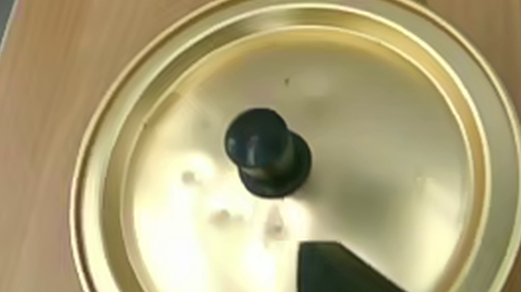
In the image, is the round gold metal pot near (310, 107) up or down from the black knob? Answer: up
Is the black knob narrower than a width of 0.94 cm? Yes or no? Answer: no
